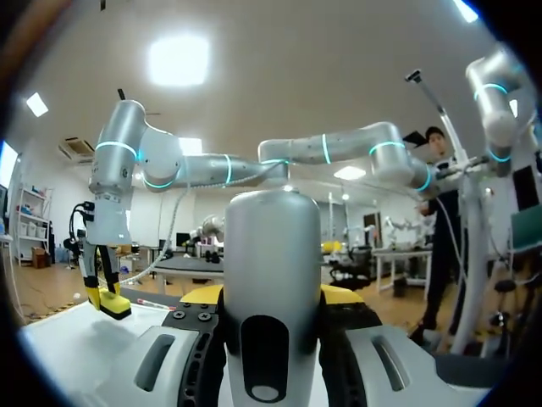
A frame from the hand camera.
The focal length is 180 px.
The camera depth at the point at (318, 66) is 1.41 metres.
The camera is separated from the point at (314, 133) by 2.65 metres.
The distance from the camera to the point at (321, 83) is 1.65 metres.
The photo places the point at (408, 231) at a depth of 3.09 metres.
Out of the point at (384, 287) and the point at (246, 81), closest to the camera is the point at (246, 81).
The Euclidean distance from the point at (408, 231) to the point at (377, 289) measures 1.47 metres.
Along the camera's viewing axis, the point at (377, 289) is 2.72 metres out.
